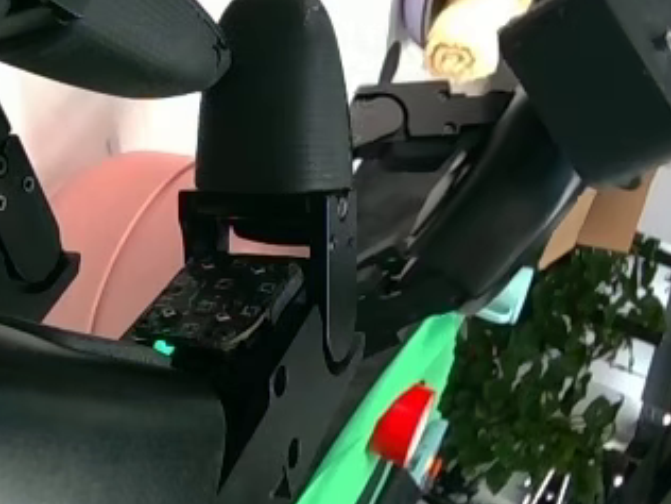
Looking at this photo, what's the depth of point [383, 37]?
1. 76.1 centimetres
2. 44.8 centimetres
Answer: 1. 76.1 centimetres
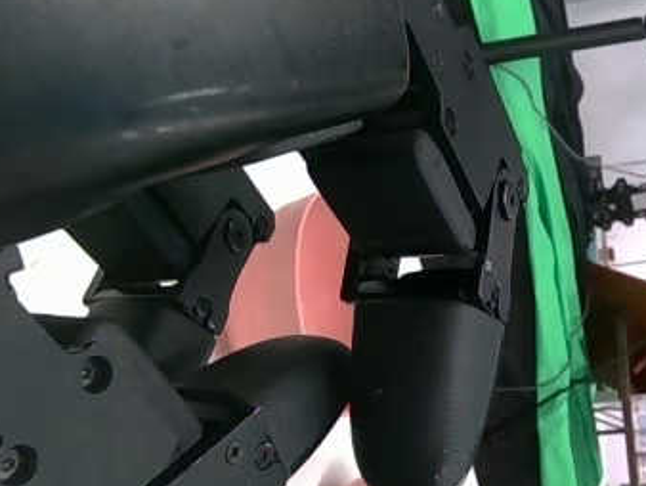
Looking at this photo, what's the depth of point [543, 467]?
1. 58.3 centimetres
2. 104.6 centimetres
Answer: 2. 104.6 centimetres
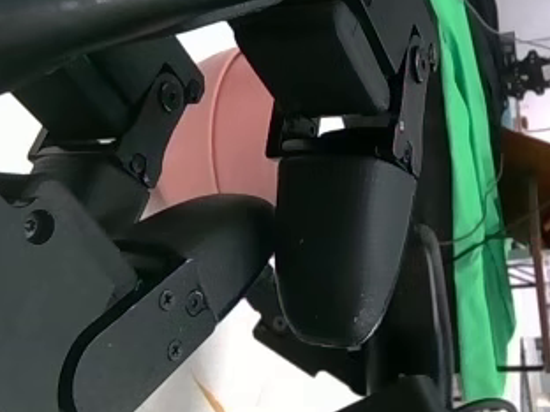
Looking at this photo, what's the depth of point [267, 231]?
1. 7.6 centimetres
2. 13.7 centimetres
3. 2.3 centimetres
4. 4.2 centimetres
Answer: 2. 13.7 centimetres
